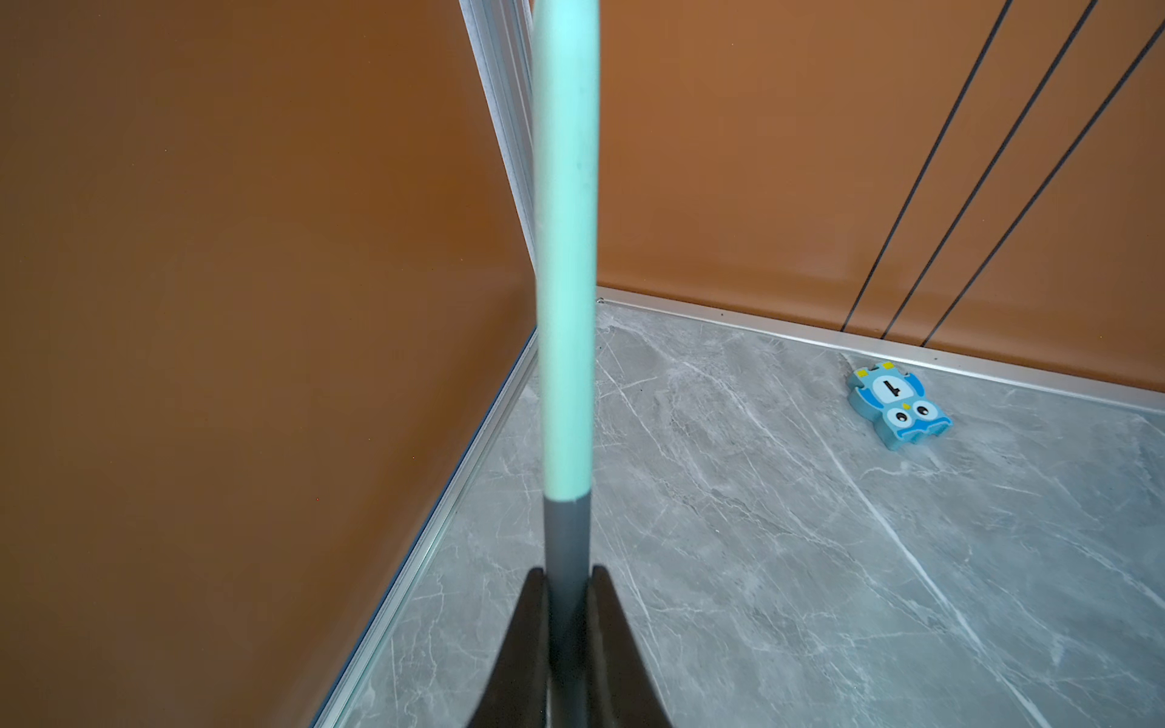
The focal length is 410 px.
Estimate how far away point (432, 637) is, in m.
0.325
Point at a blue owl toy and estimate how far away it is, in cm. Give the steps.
Location: (888, 395)
Edge pixels: (873, 422), (921, 383)
Size in pixels = √((921 - 873)² + (422 - 383)²) = 62 px
Real size ≈ 5.6 cm
Depth = focal length · real size / size in pixels = 410 · 5.6 / 62 = 37.0 cm
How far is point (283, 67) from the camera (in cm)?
22.3
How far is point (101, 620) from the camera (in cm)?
20.3
